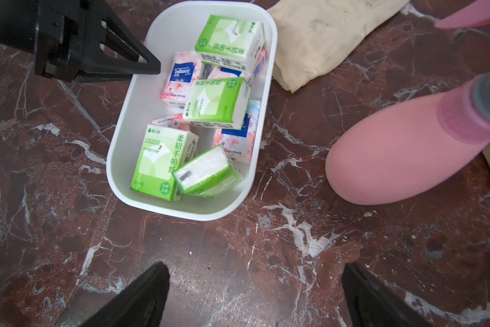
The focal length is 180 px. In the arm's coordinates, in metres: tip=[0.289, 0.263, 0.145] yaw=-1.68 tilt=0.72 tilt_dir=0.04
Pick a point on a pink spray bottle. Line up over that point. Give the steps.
Pink spray bottle: at (412, 143)
Spot straight below the gripper: (270, 237)
Error right in the image ≈ 0.098 m
Error up in the image ≈ 0.068 m
Image right, in the arm's axes = (cos(yaw), sin(yaw)) = (cos(-1.68), sin(-1.68)) = (-0.109, -0.994)
Image up, in the arm's axes = (-sin(yaw), cos(yaw)) = (0.994, -0.109)
Move = error right × image right + error up × image up = 0.098 × (-0.109, -0.994) + 0.068 × (0.994, -0.109) = (0.057, -0.105) m
Goal = tip + move = (0.289, 0.263) + (0.057, -0.105) = (0.346, 0.158) m
Distance to move = √(0.057² + (-0.105)²) = 0.119 m
Lined up already (within 0.02 m)? 0.119 ≥ 0.02, so no
